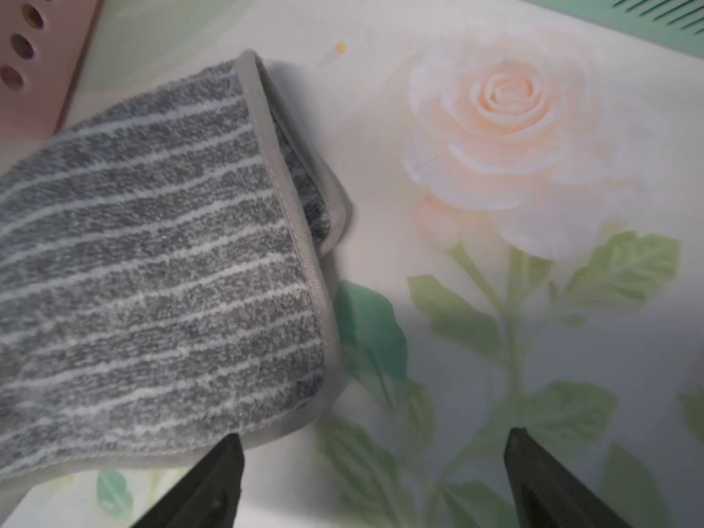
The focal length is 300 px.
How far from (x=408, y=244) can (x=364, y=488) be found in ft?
0.321

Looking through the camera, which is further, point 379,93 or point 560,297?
point 379,93

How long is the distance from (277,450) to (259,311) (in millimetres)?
55

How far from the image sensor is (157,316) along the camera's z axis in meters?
0.121

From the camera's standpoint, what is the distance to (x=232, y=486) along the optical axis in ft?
0.287

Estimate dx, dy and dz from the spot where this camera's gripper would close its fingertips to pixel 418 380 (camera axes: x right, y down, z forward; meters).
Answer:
(0.024, -0.006, 0.032)

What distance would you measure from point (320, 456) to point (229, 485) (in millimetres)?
47

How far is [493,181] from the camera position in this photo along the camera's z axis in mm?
140

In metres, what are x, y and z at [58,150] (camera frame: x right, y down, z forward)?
(-0.125, -0.045, 0.133)

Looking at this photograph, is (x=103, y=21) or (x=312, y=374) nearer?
(x=312, y=374)

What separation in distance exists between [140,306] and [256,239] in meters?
0.051

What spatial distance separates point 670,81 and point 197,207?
0.232 m

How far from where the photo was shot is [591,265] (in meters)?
0.129

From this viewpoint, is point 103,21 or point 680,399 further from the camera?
point 103,21

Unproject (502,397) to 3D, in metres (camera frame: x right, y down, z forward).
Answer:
(0.064, 0.053, 0.122)

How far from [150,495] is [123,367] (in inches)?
2.06

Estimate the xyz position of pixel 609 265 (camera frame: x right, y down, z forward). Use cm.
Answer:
(11.6, 0.0, 12.8)

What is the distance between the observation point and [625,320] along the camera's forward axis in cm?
12.4

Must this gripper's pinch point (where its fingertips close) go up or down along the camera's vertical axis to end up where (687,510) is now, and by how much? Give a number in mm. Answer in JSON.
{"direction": "down", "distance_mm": 38}

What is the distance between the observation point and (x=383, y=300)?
0.436ft

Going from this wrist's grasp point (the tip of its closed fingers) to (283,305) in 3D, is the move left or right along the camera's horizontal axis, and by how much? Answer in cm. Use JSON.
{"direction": "left", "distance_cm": 3.2}

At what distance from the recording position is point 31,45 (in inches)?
5.49

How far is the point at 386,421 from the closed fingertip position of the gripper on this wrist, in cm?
3.2

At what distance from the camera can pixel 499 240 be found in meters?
0.134

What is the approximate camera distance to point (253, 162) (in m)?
0.129
